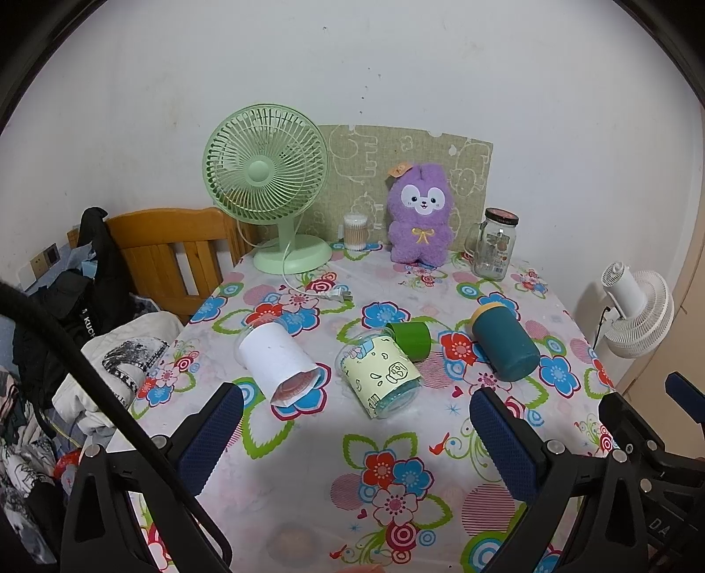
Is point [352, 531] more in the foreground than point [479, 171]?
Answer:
yes
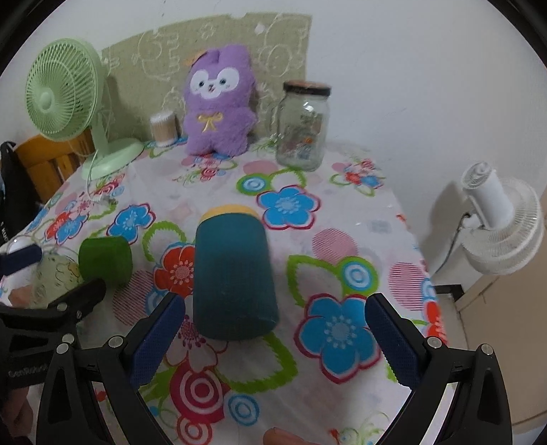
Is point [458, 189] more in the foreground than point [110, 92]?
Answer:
no
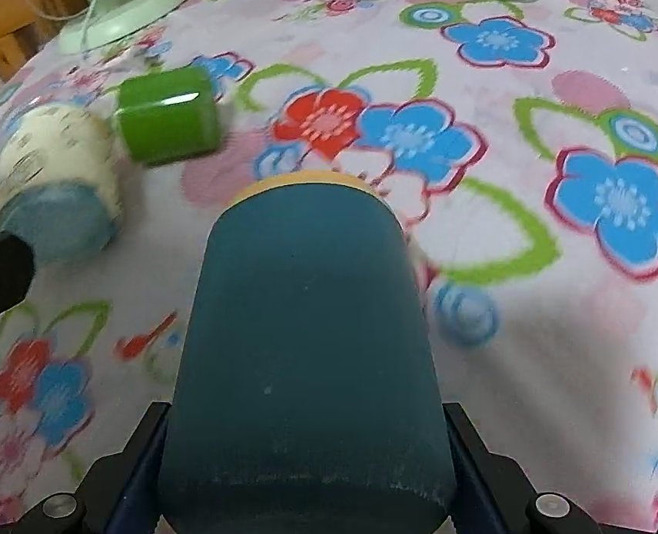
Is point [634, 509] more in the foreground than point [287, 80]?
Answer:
yes
